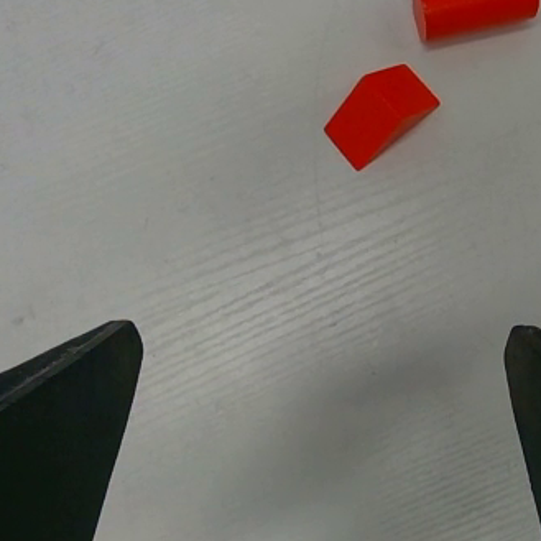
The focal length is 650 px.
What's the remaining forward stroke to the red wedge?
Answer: Roughly 13.3 cm ahead of the tips.
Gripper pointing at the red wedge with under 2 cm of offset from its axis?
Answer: no
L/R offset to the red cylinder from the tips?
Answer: Roughly 6.0 cm right for the red cylinder.
